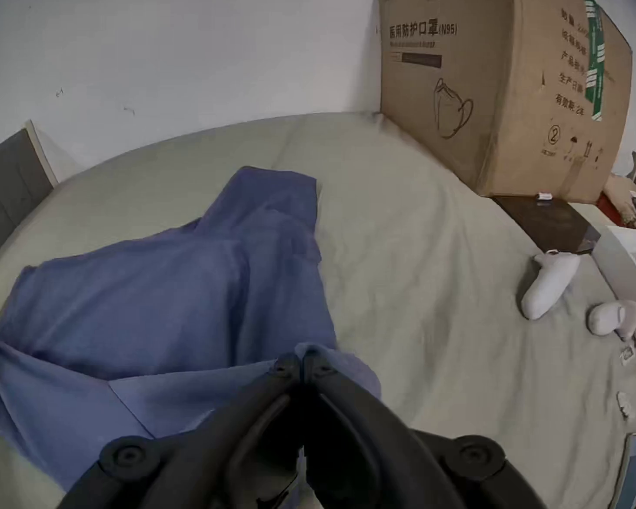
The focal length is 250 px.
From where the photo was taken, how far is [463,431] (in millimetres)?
134

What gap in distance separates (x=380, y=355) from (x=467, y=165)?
1.290 ft

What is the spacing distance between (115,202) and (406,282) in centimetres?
56.7

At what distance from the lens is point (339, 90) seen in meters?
0.735

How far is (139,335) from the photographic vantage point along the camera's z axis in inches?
7.02

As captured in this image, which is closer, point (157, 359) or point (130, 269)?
point (157, 359)

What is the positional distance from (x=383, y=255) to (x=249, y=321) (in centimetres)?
15.7

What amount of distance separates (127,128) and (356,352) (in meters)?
1.067

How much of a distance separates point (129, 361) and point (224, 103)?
840 mm

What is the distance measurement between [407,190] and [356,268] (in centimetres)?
19.3

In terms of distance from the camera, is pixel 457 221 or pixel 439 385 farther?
pixel 457 221

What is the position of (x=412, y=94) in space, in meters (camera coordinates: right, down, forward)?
(0.256, -0.418, 0.533)

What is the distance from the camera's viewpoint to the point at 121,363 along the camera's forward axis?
0.526ft

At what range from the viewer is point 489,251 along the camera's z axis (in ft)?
0.878

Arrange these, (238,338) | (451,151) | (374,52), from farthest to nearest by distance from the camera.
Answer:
(374,52), (451,151), (238,338)

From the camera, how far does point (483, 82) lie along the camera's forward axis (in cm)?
28.2

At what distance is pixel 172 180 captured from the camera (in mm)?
438

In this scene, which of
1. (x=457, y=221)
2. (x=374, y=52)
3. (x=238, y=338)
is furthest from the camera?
(x=374, y=52)

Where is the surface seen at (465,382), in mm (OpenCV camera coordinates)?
(123, 104, 162)

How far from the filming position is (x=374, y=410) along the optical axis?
66 millimetres

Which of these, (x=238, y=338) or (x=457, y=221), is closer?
(x=238, y=338)

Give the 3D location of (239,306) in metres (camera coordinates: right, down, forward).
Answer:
(-0.068, 0.046, 0.206)

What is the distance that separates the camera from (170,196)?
0.389 metres
